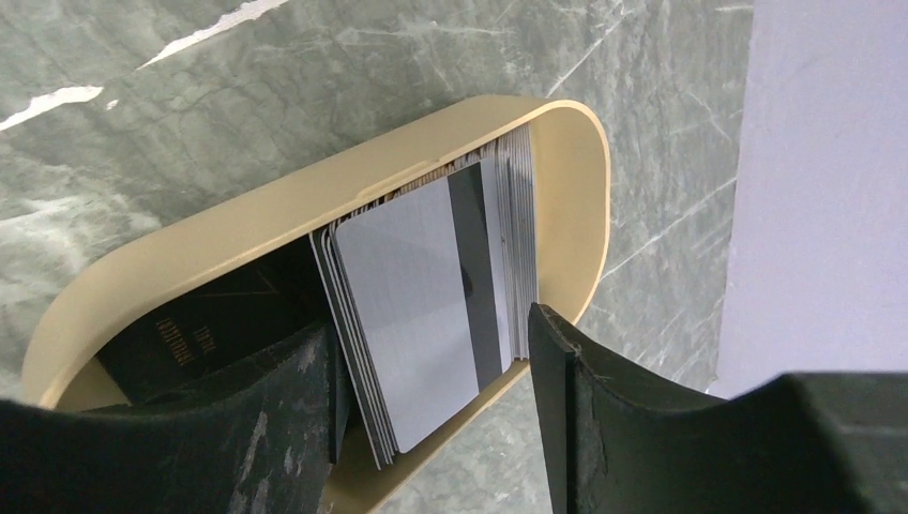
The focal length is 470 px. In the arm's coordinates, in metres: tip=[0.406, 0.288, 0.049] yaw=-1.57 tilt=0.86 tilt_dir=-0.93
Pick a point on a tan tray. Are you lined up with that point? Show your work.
Tan tray: at (155, 268)
Spot straight below the gripper: (444, 313)
Error right in the picture ≈ -0.071 m
Error up in the picture ≈ 0.034 m
Picture right, in the arm's axes = (cos(yaw), sin(yaw)) = (cos(-1.57), sin(-1.57)) = (0.001, -1.000)
Picture up, in the arm's axes = (-sin(yaw), cos(yaw)) = (1.000, 0.001)
Move = error right × picture right + error up × picture up = -0.071 × (0.001, -1.000) + 0.034 × (1.000, 0.001) = (0.034, 0.071) m
New position = tip + move = (0.406, 0.288) + (0.034, 0.071) = (0.440, 0.359) m
Distance to move = √(0.034² + 0.071²) = 0.079 m
Lined up (within 0.02 m)? 0.079 ≥ 0.02, so no
